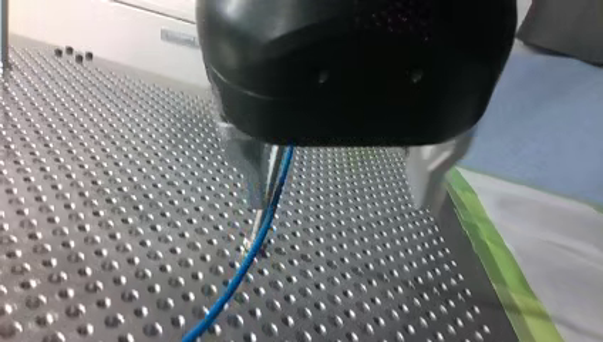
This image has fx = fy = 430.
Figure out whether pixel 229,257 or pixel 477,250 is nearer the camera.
Pixel 229,257
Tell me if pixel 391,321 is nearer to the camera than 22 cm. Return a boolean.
False
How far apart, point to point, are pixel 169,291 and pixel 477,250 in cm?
Approximately 29.4 cm
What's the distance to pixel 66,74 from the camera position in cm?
Approximately 54.3 cm
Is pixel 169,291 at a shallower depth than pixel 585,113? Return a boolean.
True
